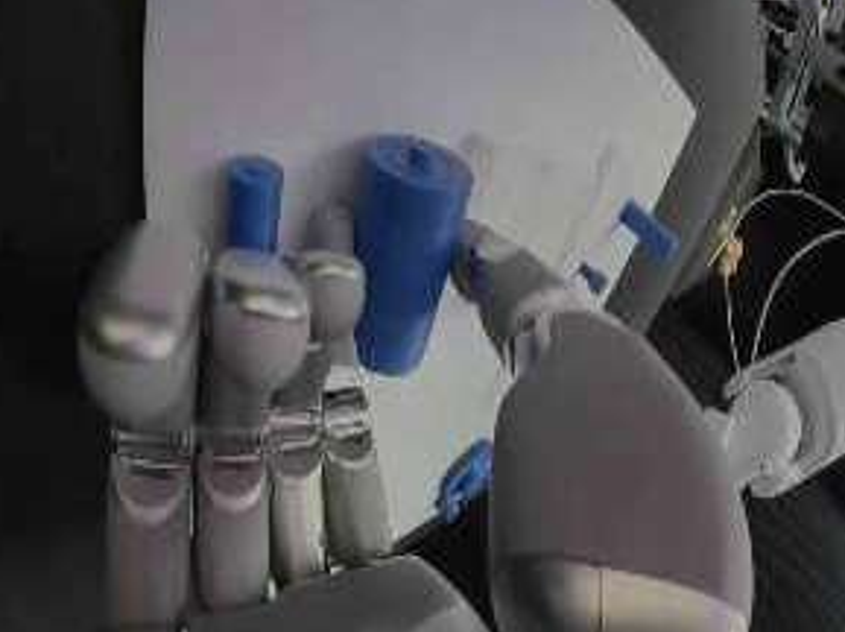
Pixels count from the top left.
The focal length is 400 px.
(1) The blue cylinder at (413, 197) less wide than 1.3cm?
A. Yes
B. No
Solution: B
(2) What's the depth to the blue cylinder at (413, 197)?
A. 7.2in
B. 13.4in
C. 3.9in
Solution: C
